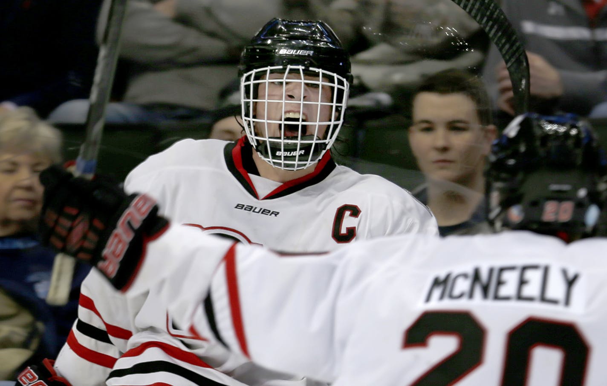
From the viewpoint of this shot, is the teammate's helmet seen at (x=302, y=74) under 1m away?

no

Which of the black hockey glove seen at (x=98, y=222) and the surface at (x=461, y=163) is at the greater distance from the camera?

the surface at (x=461, y=163)

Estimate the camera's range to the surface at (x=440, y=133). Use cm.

314.9cm

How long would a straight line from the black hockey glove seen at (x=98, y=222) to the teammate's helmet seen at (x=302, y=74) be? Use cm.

77.9cm

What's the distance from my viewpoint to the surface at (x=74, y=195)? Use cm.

194.3cm

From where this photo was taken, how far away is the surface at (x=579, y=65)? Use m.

3.402m

